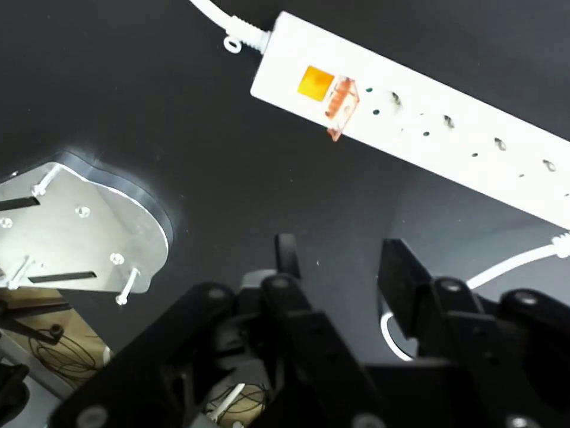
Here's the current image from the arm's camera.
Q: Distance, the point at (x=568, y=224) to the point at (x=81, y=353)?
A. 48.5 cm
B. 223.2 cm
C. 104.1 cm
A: B.
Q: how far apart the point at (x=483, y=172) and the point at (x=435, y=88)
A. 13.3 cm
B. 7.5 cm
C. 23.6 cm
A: B.
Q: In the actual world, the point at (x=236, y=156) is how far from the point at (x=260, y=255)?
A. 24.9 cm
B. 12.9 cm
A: B.
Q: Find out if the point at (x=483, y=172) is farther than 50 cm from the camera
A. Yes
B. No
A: B.
